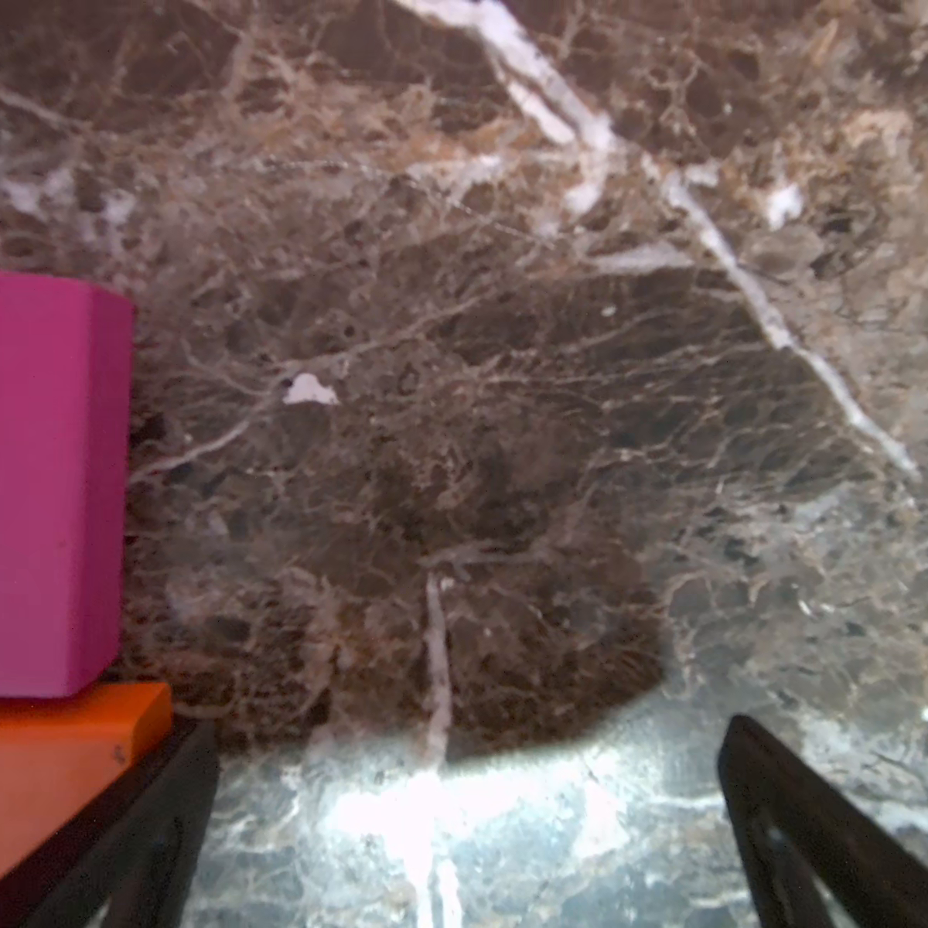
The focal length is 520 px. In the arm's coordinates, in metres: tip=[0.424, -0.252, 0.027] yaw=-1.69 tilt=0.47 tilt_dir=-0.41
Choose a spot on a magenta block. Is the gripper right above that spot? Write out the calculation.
Magenta block: at (2, 353)
Spot straight below the gripper: (455, 720)
Gap right in the image ≈ -0.069 m
Gap up in the image ≈ 0.064 m
Image right, in the arm's axes = (cos(yaw), sin(yaw)) = (cos(-1.69), sin(-1.69)) = (-0.119, -0.993)
Image up, in the arm's axes = (-sin(yaw), cos(yaw)) = (0.993, -0.119)
Move = gap right · image right + gap up · image up = -0.069 · (-0.119, -0.993) + 0.064 · (0.993, -0.119) = (0.072, 0.061) m
New position = tip + move = (0.424, -0.252) + (0.072, 0.061) = (0.496, -0.191) m
Length of the move = √(0.072² + 0.061²) = 0.094 m
Lined up (within 0.02 m)? 0.094 ≥ 0.02, so no
